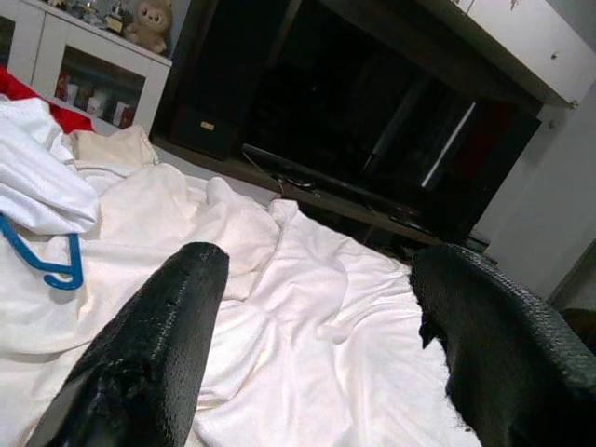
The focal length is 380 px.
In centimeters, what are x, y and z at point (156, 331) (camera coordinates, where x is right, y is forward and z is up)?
(-2.4, 6.3, -1.9)

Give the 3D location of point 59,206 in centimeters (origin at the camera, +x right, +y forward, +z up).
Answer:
(-21.6, 33.8, 1.3)

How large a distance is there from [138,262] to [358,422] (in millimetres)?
240

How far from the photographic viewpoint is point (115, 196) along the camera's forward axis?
0.426 m

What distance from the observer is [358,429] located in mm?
298

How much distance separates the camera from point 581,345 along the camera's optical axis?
0.061 m

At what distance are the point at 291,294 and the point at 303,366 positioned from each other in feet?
0.320

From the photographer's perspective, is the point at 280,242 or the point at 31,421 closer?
the point at 31,421

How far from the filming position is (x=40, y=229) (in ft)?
1.044

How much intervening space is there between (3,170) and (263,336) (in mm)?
262

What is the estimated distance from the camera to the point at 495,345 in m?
0.070

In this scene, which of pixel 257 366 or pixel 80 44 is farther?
pixel 80 44

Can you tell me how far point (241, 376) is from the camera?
10.23 inches

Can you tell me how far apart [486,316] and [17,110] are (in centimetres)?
50.9

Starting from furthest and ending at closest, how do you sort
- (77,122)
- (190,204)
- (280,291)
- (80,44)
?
1. (80,44)
2. (77,122)
3. (190,204)
4. (280,291)

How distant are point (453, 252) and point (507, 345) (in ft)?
0.091

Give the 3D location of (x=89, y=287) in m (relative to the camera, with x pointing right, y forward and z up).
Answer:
(-0.159, 0.287, -0.052)

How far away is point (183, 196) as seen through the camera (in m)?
0.547

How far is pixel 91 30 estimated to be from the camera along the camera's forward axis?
1.206 meters

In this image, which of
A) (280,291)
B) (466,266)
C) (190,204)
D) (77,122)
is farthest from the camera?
(77,122)

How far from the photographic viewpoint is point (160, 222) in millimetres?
444

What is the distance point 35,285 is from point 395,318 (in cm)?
46.3
